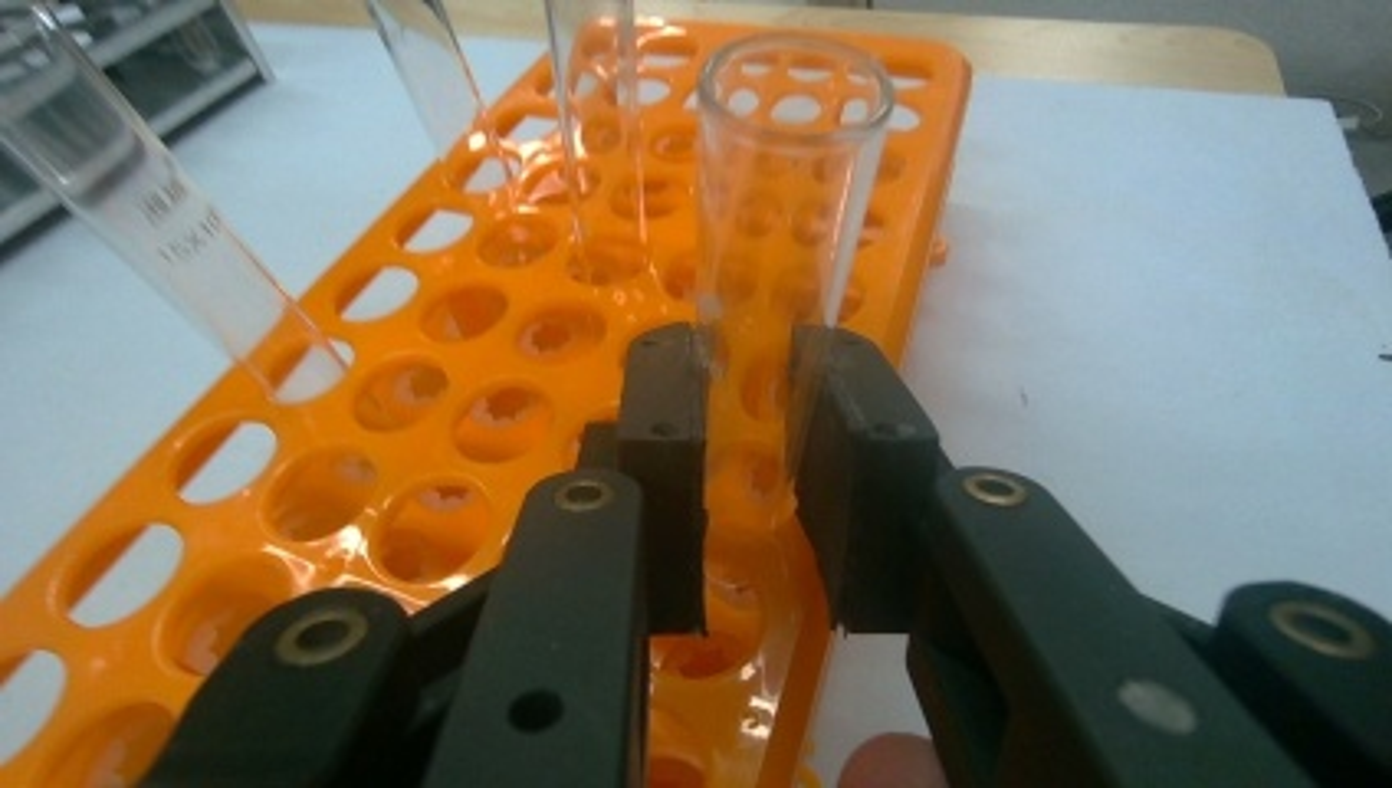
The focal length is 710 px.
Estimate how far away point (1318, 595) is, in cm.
6.2
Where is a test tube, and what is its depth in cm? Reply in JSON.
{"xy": [73, 132], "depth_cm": 8.8}
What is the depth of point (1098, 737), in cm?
4.7
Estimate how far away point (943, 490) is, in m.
0.076
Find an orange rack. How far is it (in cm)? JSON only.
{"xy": [356, 487], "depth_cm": 12.3}
